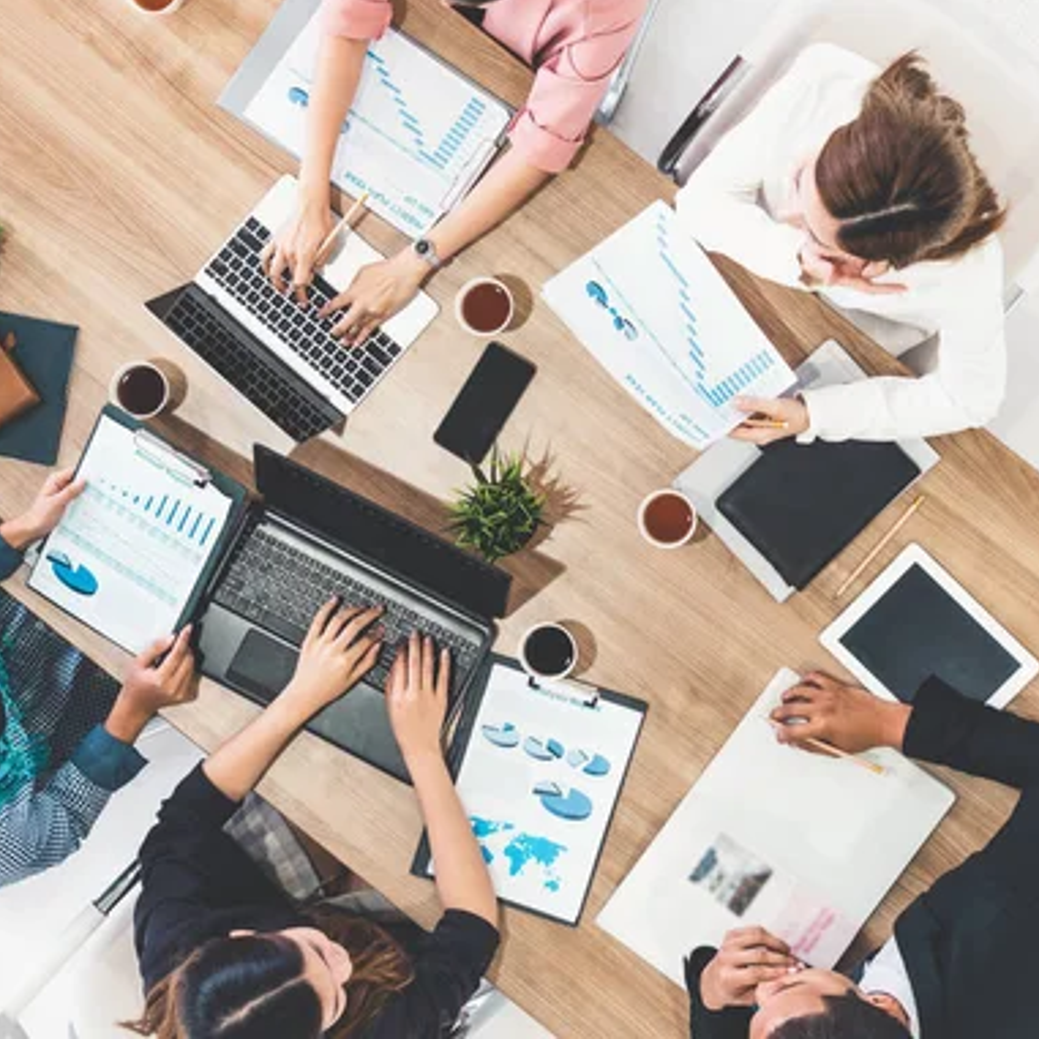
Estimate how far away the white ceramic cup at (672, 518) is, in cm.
155.9
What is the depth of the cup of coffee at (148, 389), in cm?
157.8
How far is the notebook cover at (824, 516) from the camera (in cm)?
156.6
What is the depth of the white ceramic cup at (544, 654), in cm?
155.1
